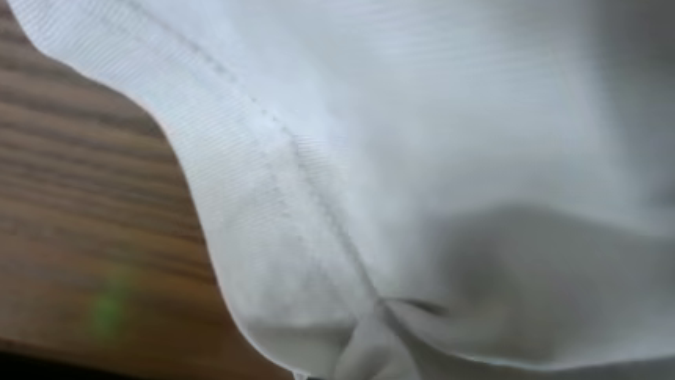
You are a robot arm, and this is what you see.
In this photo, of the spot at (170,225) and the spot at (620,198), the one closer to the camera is the spot at (620,198).
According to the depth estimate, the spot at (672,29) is 0.074m from the camera.
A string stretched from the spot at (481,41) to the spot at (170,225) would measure 0.089m.
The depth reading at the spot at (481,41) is 0.079m.
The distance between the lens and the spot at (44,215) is 0.137m.
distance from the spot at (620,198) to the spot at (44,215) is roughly 0.139m
